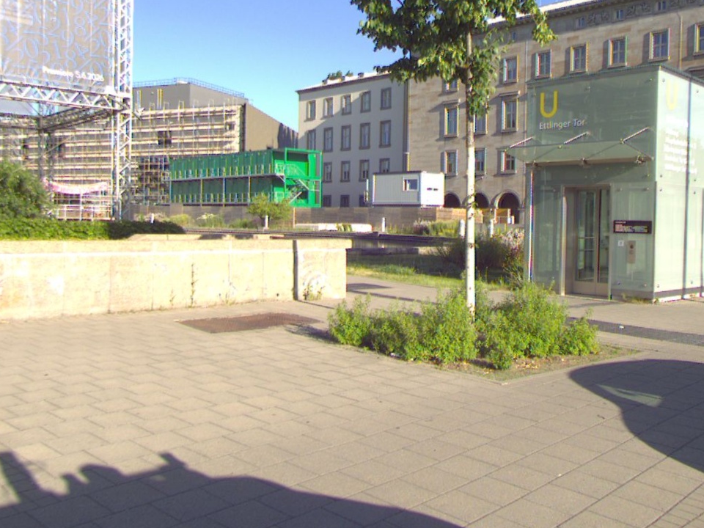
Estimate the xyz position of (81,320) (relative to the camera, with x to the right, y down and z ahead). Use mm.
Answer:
(-3220, 639, 8638)

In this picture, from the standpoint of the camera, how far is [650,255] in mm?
13475

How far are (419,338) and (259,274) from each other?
426 centimetres

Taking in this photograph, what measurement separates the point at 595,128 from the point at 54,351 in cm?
1100

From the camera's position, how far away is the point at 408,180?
208ft

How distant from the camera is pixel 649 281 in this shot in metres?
13.5

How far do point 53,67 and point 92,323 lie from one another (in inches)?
347

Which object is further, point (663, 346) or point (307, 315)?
point (307, 315)

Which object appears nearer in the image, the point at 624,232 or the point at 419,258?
the point at 624,232

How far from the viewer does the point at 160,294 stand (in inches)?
391

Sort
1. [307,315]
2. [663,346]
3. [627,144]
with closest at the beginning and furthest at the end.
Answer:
[663,346] → [307,315] → [627,144]

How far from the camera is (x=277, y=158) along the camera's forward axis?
76.3m

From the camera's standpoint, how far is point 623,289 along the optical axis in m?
13.8

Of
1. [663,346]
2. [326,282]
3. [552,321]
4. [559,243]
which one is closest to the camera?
[552,321]

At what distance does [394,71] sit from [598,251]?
25.5ft

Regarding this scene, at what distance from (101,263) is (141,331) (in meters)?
1.71

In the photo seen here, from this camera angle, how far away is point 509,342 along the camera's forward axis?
732cm

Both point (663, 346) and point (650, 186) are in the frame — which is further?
point (650, 186)

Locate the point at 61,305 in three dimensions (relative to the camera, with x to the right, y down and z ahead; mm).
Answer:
(-3605, 489, 9010)

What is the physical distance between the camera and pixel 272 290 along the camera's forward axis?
11.2 m

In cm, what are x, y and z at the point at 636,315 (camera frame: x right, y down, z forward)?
(428, 74, 1107)

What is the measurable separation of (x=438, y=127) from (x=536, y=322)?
6915cm

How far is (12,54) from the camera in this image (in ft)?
47.9
